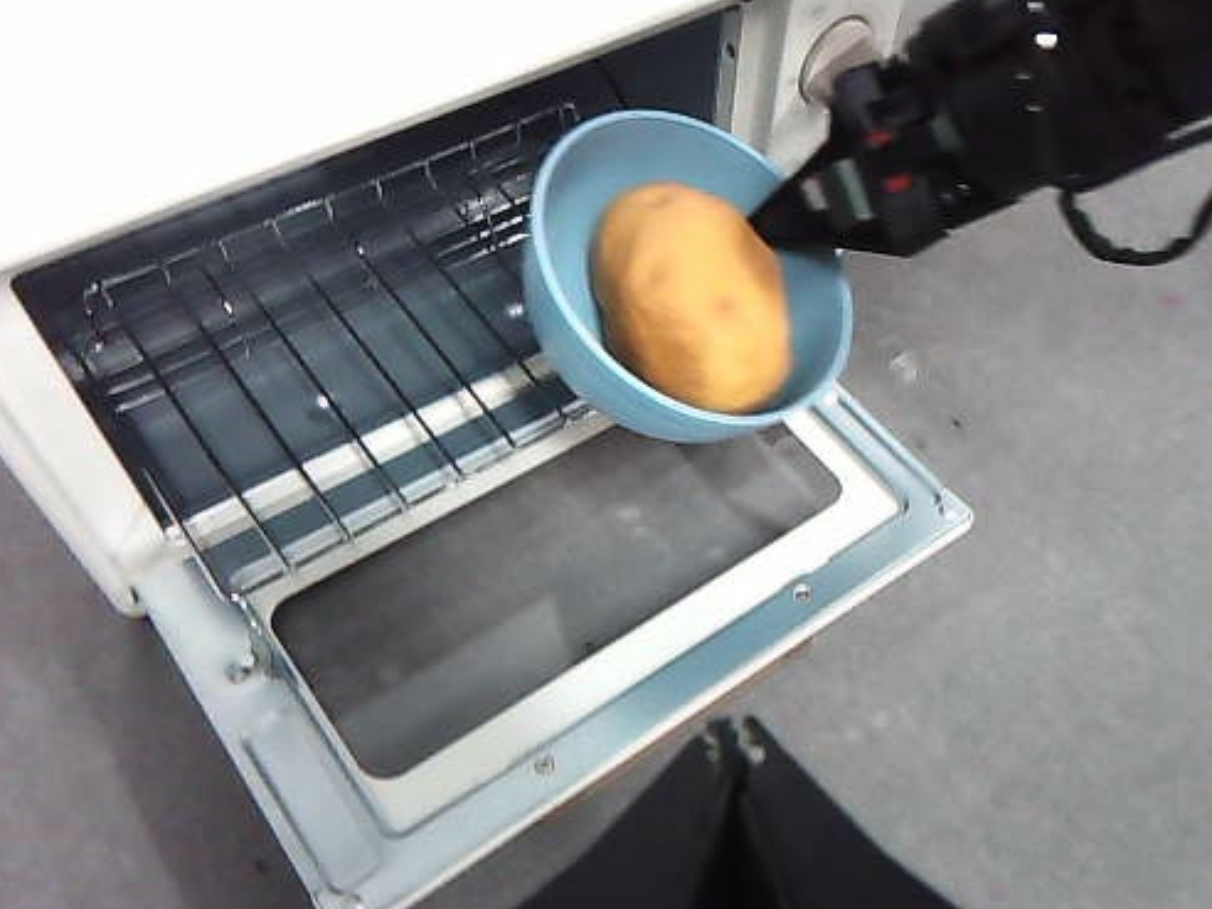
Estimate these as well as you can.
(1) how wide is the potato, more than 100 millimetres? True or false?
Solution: false
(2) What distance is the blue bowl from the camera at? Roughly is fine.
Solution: 417 millimetres
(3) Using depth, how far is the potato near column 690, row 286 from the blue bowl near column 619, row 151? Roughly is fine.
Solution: 59 millimetres
